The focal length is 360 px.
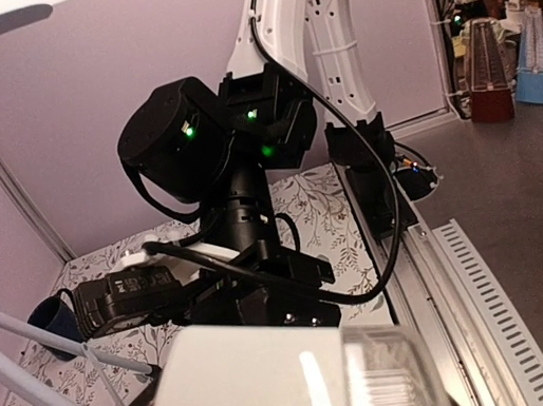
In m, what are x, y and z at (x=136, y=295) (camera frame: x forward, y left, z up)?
(0.155, 0.062, -0.042)

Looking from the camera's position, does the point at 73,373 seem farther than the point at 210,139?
Yes

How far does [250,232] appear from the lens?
22.9cm

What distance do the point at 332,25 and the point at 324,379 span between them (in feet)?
1.38

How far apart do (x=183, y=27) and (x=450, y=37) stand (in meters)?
0.52

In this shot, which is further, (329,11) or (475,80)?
(475,80)

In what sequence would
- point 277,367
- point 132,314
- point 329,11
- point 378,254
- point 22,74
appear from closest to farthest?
point 277,367 < point 132,314 < point 329,11 < point 378,254 < point 22,74

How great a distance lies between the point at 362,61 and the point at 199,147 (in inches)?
21.51

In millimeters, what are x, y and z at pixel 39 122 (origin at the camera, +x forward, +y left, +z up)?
(682, 521, 180)

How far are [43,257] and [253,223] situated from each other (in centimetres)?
81.4

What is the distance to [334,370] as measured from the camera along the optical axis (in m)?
0.07

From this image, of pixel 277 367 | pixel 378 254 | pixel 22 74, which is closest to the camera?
pixel 277 367

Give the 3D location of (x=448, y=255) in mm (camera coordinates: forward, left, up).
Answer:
(418, -225, -67)

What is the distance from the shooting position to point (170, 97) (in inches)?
8.65

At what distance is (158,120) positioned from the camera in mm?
212

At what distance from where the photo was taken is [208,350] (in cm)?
7.7

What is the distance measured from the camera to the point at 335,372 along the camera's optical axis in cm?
7.1

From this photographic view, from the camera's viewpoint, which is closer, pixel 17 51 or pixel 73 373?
pixel 73 373

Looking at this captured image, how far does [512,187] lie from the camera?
1.503 ft

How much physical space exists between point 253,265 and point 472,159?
511 mm

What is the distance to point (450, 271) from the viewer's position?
0.40m

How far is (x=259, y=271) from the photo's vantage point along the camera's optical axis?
187 millimetres

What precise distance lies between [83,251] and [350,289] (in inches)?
29.55
